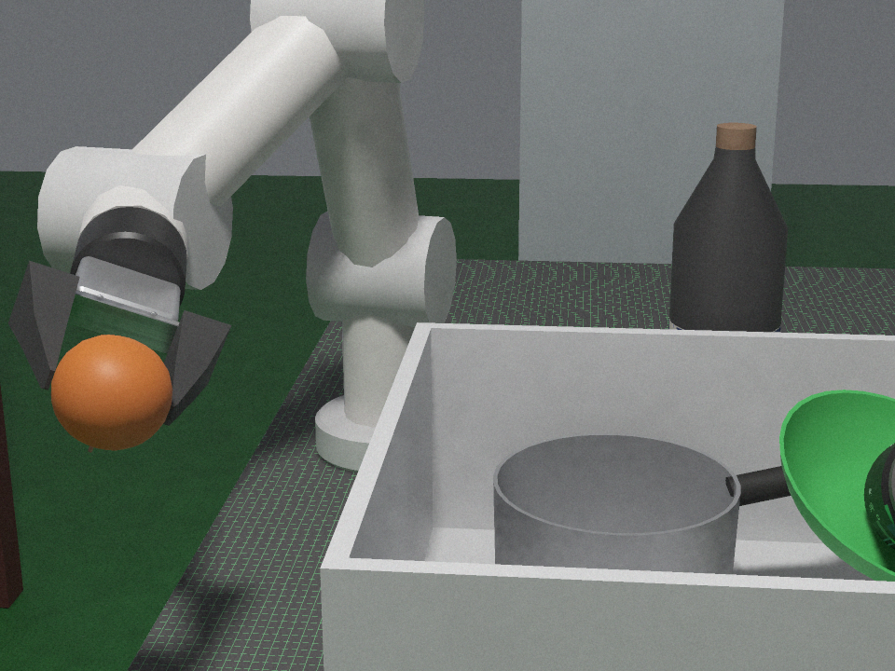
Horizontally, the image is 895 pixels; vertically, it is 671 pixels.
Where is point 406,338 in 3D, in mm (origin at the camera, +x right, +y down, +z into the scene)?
(-35, 3, 1203)

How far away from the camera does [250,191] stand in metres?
5.267

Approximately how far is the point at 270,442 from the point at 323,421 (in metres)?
0.073

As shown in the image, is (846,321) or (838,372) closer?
(838,372)

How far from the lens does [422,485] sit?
1027mm

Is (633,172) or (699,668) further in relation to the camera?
(633,172)

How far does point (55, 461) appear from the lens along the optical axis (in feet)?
9.318

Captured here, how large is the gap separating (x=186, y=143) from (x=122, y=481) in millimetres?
1864

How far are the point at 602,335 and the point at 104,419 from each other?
1.398 ft

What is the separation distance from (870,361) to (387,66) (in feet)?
1.372

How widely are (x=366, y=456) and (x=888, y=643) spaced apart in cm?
31.1

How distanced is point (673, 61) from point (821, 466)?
2.033 meters

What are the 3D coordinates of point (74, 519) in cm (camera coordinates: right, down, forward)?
(-69.4, 34.2, 258.5)

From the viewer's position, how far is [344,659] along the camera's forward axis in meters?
0.704

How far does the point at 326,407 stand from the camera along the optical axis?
1268 millimetres

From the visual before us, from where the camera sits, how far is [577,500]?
3.454 ft

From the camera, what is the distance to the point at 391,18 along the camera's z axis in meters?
1.018

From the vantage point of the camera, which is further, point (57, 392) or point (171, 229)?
point (171, 229)

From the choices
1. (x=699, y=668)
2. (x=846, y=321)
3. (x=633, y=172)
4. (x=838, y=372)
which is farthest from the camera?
(x=633, y=172)

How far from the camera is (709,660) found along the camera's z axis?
0.683m

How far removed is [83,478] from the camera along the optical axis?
2.761 m

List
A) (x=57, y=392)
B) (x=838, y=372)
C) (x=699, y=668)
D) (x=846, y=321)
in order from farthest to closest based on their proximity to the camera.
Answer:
(x=846, y=321) > (x=838, y=372) > (x=57, y=392) > (x=699, y=668)

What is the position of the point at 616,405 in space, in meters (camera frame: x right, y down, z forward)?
(0.129, 0.054, 1.059)
